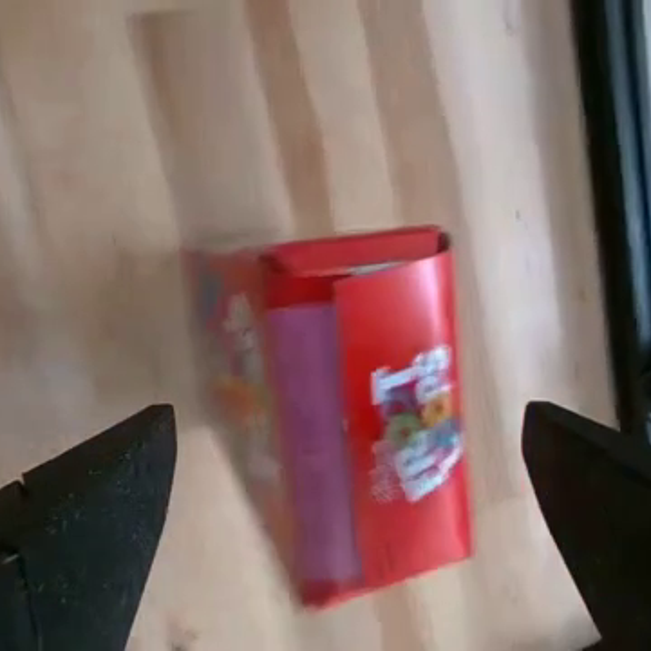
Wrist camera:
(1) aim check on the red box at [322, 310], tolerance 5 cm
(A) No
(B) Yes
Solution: (B) Yes
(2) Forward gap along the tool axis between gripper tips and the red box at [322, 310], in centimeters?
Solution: 1.3 cm
